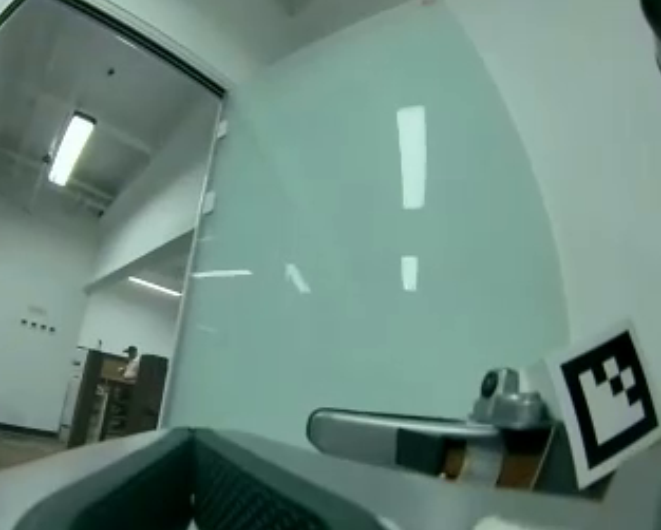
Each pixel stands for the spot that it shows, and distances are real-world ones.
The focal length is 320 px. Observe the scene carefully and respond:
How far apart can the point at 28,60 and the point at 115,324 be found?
3118 mm

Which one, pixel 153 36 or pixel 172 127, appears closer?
pixel 153 36

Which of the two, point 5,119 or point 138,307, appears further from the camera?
point 138,307

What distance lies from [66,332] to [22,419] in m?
1.139

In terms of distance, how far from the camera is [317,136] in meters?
0.846

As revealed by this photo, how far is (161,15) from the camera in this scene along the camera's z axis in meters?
0.909

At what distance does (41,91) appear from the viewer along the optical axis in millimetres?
1788

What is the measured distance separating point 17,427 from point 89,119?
3.253 m

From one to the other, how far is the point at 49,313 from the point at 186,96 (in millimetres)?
2825

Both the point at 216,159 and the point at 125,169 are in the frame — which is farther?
the point at 125,169

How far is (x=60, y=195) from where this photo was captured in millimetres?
2906

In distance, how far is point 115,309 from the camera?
3321 mm

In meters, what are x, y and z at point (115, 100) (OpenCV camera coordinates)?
(-1.760, -1.538, 2.192)

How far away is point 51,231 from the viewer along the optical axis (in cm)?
274.9

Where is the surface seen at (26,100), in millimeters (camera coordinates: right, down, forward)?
(-2529, -1608, 1782)

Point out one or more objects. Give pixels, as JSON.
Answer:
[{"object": "door", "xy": [408, 248]}]

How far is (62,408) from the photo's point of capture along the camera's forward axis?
246.9 centimetres

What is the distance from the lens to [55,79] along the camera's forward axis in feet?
5.873
